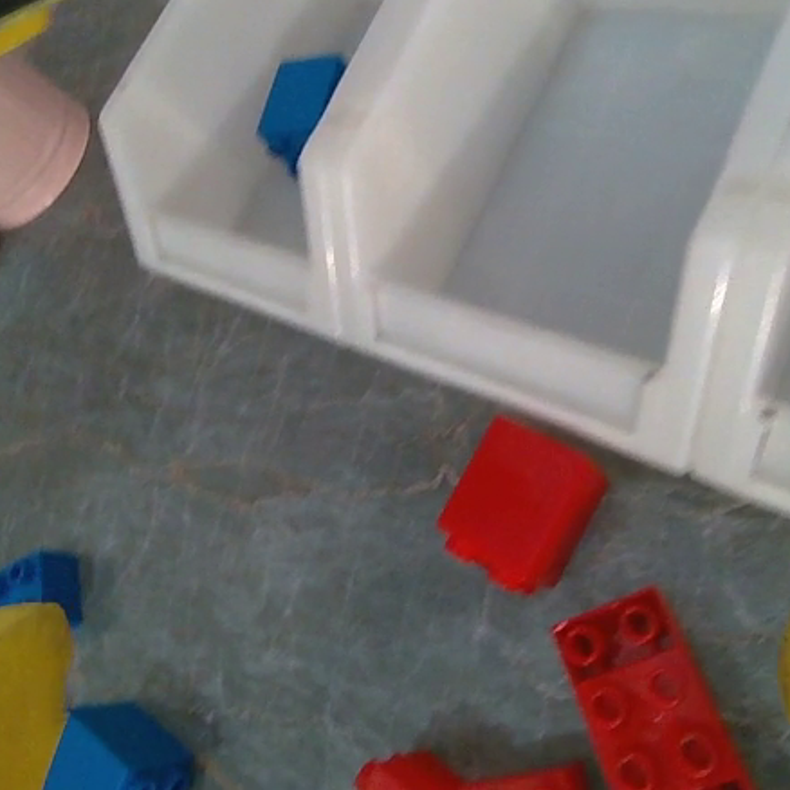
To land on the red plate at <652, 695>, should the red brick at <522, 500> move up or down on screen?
down
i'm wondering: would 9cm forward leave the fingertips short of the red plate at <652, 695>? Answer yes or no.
no
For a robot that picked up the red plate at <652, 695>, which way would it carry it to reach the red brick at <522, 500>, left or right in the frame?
left
